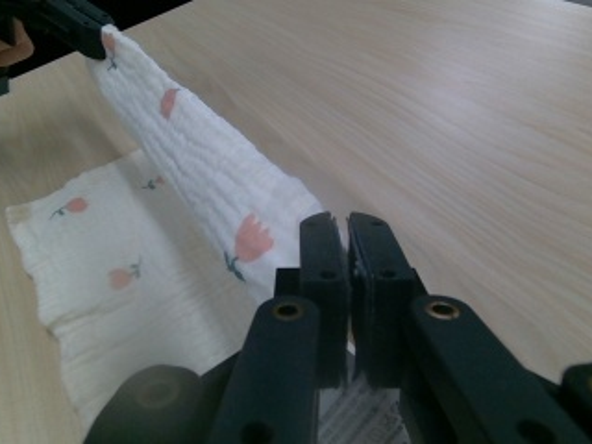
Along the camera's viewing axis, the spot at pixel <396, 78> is 0.366 metres out.
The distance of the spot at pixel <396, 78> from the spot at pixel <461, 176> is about 0.136 metres.
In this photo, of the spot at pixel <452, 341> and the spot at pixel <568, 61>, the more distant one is the spot at pixel <568, 61>.
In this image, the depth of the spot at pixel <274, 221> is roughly 0.122 metres.
